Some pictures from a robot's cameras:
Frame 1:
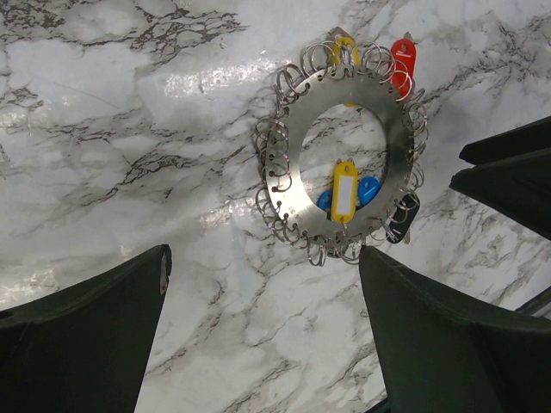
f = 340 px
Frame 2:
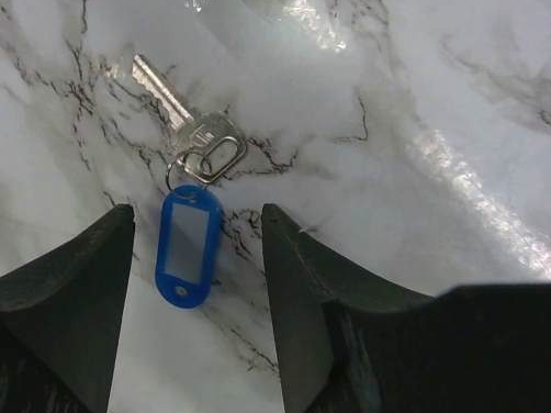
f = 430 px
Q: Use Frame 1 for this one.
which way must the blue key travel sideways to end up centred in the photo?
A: left
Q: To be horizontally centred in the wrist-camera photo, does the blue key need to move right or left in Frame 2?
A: right
